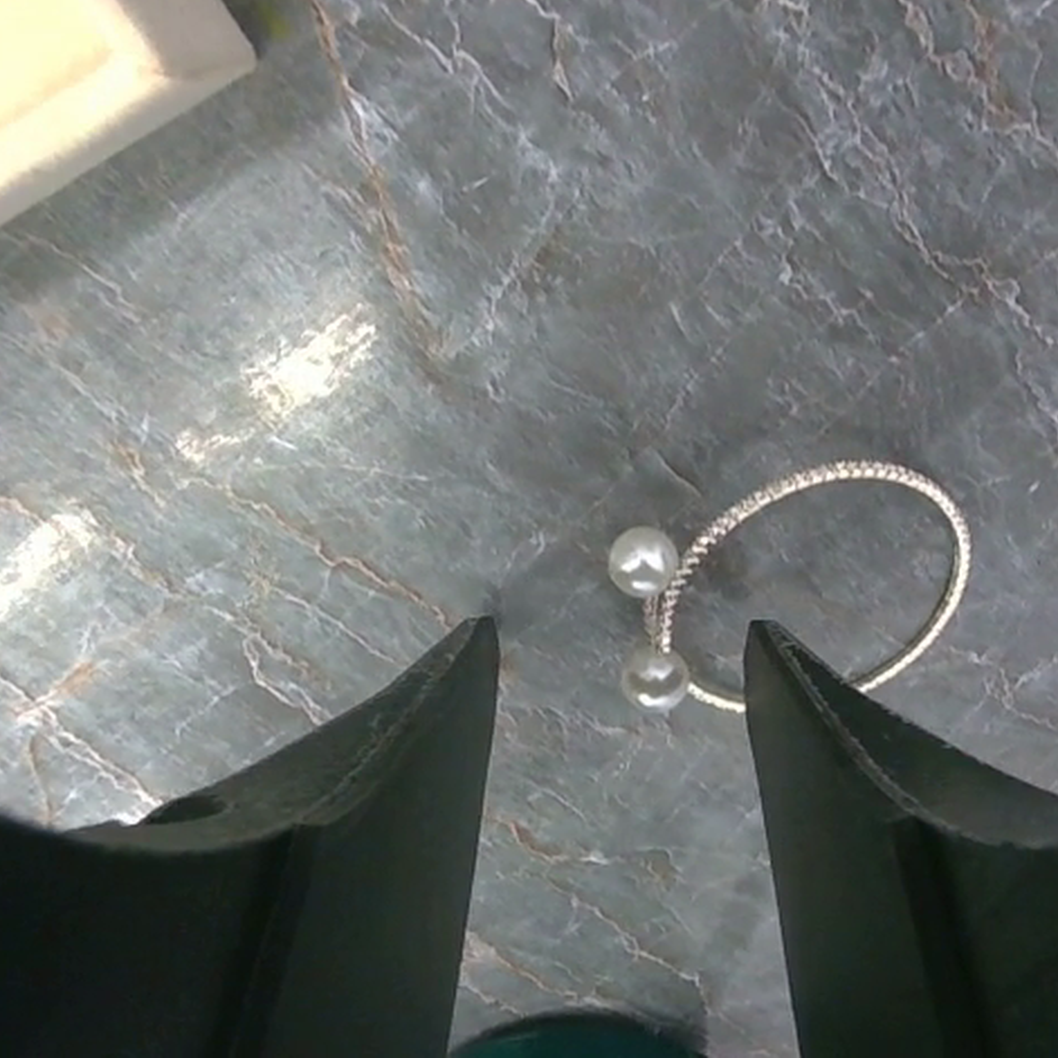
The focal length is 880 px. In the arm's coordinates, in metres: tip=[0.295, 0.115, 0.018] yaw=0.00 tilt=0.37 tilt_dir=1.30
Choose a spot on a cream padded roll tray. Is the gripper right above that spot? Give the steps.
Cream padded roll tray: pixel (19, 124)
Where the gripper would land: (615, 614)
Error right in the picture ≈ -0.060 m
Error up in the picture ≈ 0.083 m
Picture right, in the arm's axes = (cos(yaw), sin(yaw)) = (cos(0.00), sin(0.00)) = (1.000, 0.000)
Picture up, in the arm's axes = (-sin(yaw), cos(yaw)) = (0.000, 1.000)
Move = error right × picture right + error up × picture up = -0.060 × (1.000, 0.000) + 0.083 × (0.000, 1.000) = (-0.060, 0.083) m
New position = tip + move = (0.295, 0.115) + (-0.060, 0.083) = (0.235, 0.198) m
Distance to move = √((-0.060)² + 0.083²) = 0.102 m
Lined up (within 0.02 m)? 0.102 ≥ 0.02, so no
